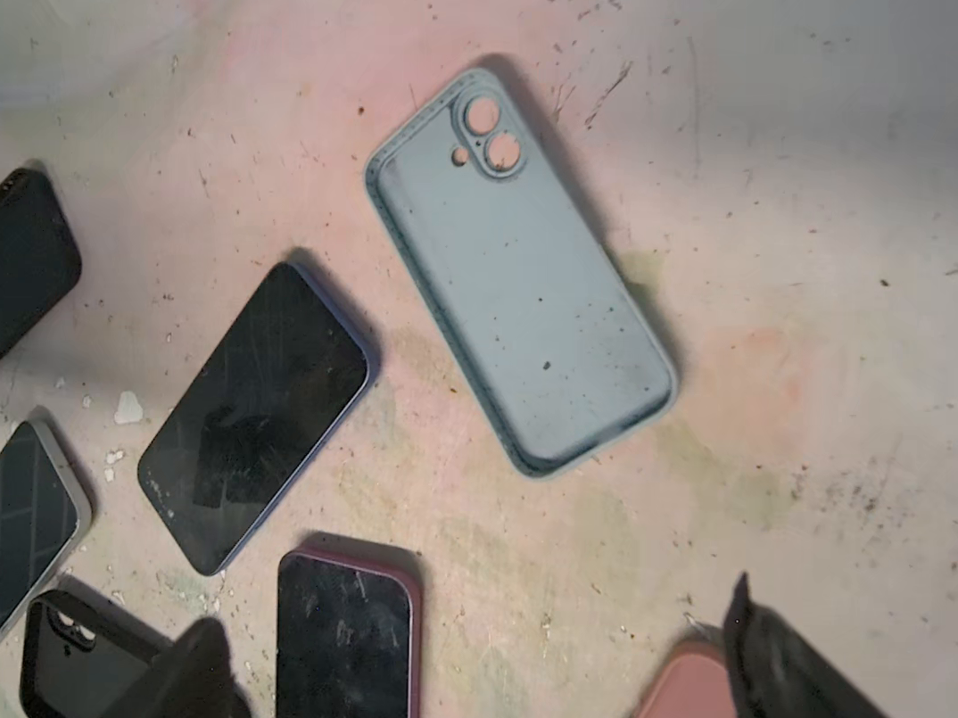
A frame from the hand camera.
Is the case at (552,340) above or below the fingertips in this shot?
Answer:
Above
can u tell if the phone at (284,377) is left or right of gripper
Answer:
Left
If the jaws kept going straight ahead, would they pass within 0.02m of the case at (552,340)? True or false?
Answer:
False
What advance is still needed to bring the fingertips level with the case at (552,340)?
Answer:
15.1cm
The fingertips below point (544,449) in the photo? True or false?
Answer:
True
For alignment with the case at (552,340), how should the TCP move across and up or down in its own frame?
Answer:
Right: 3.5cm; down: 3.7cm
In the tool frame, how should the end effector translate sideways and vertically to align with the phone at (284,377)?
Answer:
Left: 8.6cm; down: 6.9cm
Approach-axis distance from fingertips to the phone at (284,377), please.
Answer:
17.5cm
